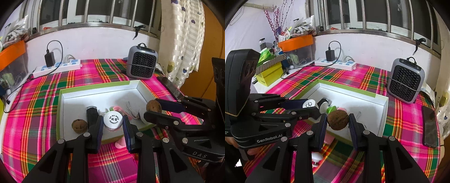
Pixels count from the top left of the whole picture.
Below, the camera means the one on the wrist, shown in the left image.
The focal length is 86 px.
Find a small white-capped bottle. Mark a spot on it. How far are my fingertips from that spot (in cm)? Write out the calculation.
Where the fingertips would meet: pixel (112, 118), depth ≈ 13.1 cm
Small white-capped bottle: pixel (112, 119), depth ≈ 11.2 cm
Forward = object depth - fingertip depth = 11.2 - 13.1 = -1.9 cm
Right of the fingertips ≈ 0.1 cm
Down from the fingertips ≈ -0.3 cm
Total distance = √(forward² + right² + down²) = √((-1.9)² + 0.1² + (-0.3)²) = 1.9 cm
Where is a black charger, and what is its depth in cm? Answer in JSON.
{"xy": [49, 59], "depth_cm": 29.1}
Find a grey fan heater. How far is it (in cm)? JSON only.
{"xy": [142, 63], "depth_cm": 29.6}
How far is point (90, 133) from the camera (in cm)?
8.0
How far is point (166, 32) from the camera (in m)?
0.33
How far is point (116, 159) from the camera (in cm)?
13.0
